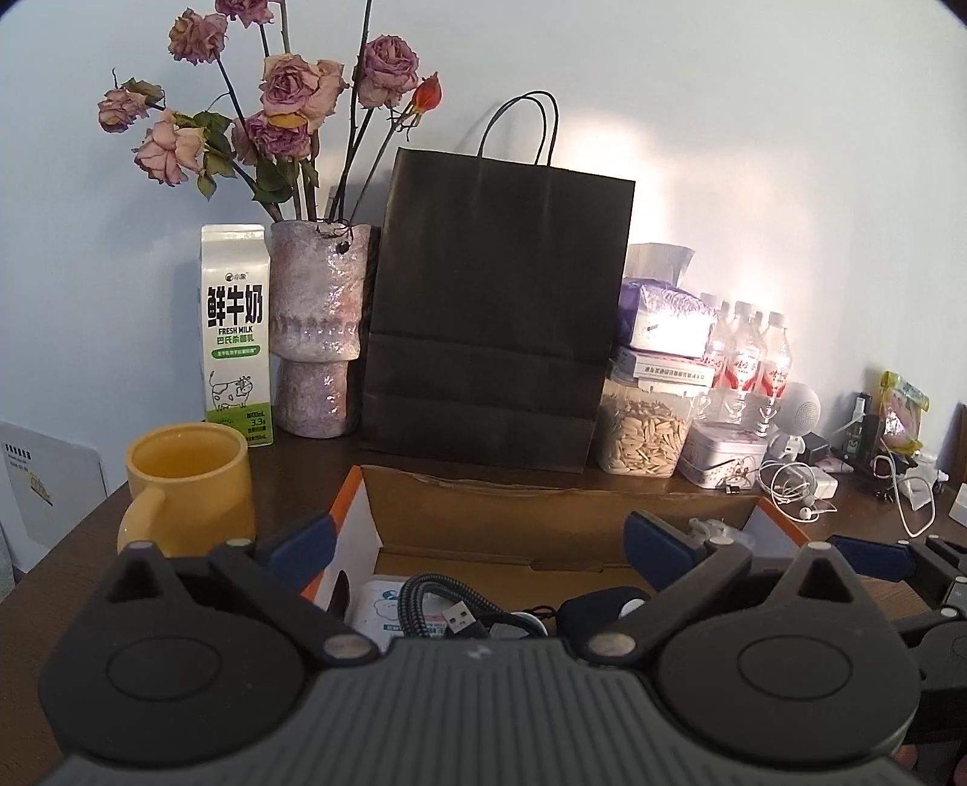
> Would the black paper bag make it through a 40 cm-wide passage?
yes
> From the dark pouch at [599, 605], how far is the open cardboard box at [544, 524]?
Roughly 8.0 cm in a straight line.
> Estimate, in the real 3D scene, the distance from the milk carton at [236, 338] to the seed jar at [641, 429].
44.2 cm
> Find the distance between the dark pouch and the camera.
Around 25.4 cm.
